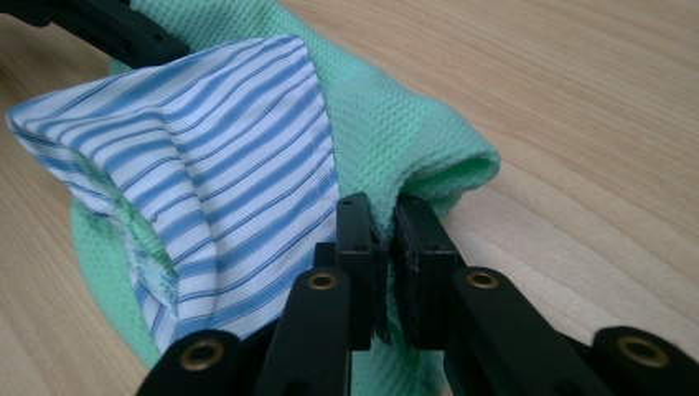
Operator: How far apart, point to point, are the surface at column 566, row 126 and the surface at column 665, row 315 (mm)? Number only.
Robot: 75
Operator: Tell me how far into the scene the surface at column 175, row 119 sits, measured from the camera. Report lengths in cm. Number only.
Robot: 13.4
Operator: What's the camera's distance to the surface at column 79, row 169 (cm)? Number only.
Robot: 11.0
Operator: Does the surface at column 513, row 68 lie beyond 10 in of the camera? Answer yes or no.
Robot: no
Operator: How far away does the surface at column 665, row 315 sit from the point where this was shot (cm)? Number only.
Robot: 11.3
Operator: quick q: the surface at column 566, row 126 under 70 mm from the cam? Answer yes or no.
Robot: no
